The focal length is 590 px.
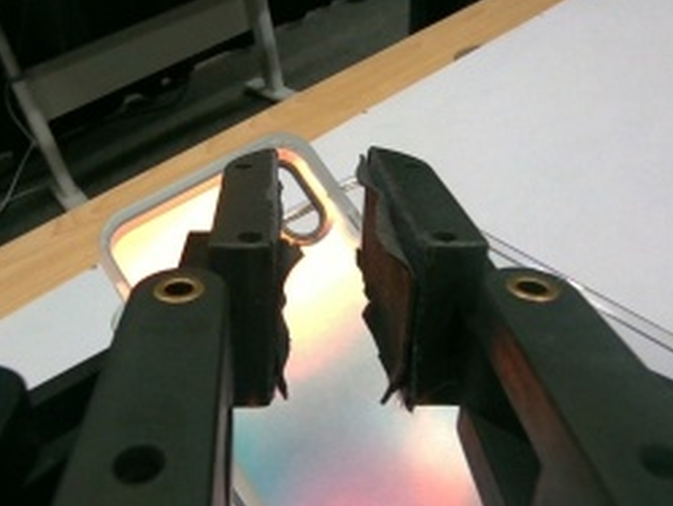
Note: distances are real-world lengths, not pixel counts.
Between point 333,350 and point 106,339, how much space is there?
10.3 cm

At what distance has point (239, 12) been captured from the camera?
66.85 inches

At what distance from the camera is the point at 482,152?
0.33 meters

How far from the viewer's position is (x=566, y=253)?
0.864 ft

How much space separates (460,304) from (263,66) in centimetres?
178.9

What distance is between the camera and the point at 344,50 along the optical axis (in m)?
2.05

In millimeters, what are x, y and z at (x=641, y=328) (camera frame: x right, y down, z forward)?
(112, 28, 228)

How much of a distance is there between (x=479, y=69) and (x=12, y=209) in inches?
57.83

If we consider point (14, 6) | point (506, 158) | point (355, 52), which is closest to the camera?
point (506, 158)

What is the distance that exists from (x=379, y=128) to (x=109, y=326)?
7.94 inches

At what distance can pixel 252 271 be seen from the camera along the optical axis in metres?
0.08

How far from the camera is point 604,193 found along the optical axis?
29.2cm

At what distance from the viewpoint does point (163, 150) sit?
1.65 meters

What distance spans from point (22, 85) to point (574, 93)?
51.77 inches

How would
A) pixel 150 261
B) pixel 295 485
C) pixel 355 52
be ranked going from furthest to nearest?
pixel 355 52 → pixel 295 485 → pixel 150 261

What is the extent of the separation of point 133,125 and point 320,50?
28.81 inches

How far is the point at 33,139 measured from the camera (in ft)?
4.55

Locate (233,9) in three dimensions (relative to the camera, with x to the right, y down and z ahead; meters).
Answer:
(-0.306, -0.724, 1.685)

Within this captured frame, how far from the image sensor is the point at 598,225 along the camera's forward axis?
0.900ft

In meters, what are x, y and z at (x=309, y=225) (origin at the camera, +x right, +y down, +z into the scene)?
(-0.009, -0.009, 0.186)

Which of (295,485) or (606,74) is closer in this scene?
(295,485)

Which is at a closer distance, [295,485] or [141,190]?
[295,485]

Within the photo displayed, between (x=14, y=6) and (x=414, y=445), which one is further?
(x=14, y=6)
